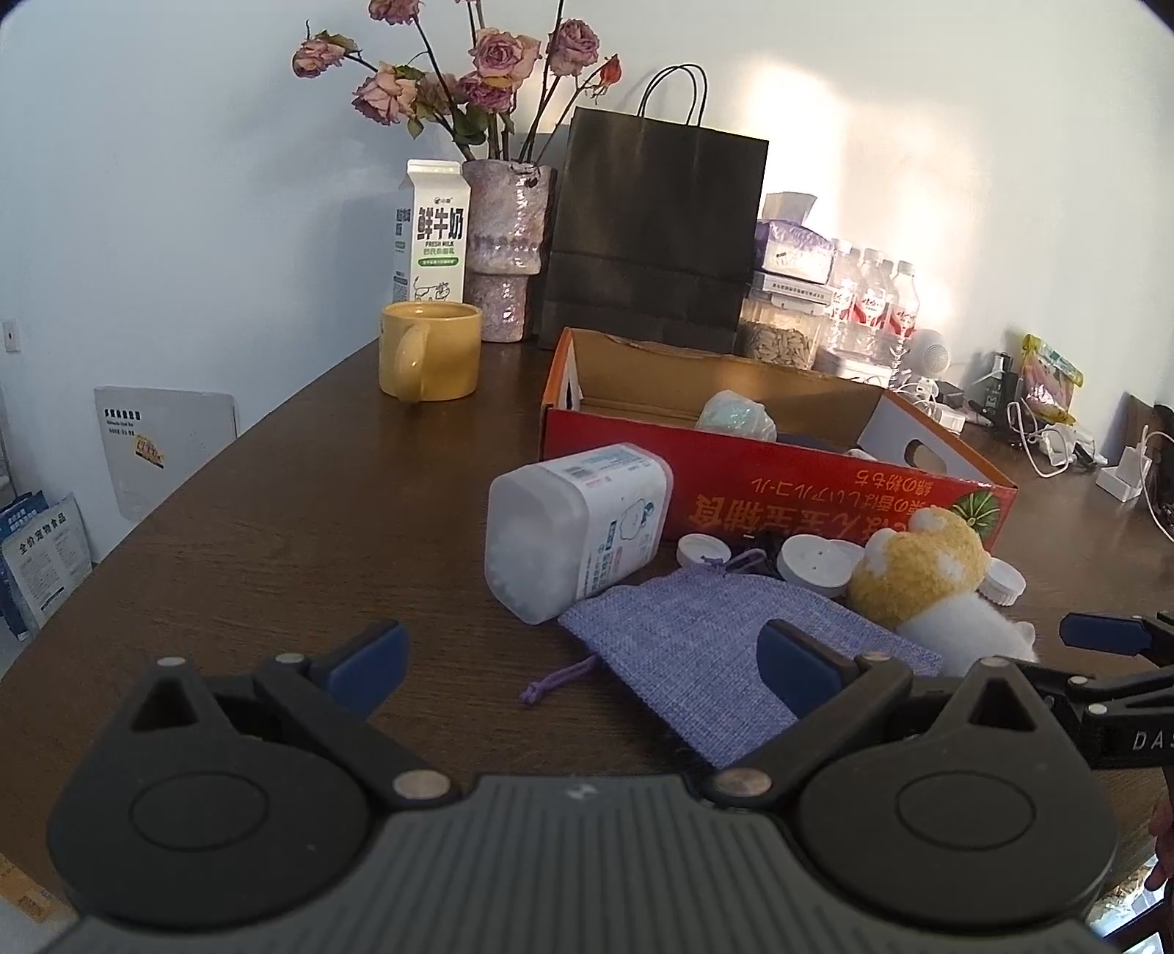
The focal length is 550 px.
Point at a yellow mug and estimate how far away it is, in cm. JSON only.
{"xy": [430, 360], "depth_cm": 44.4}
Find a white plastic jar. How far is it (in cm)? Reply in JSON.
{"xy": [577, 529], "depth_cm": 21.6}
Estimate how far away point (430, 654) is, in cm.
21.3
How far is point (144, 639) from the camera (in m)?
0.180
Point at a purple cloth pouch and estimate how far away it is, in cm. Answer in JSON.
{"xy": [705, 646], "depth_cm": 20.4}
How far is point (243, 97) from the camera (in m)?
0.591
